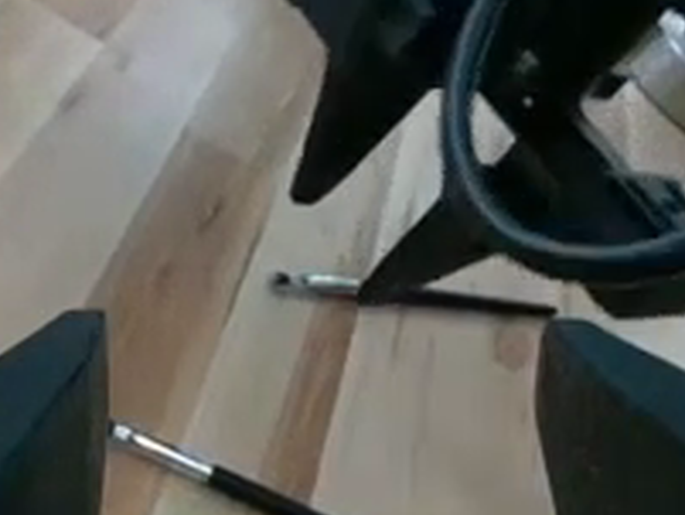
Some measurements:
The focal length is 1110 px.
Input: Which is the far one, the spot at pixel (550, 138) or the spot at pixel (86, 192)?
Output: Probably the spot at pixel (86, 192).
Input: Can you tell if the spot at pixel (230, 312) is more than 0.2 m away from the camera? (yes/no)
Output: Yes.
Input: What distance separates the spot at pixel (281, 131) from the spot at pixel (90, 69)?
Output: I'd say 0.086 m.
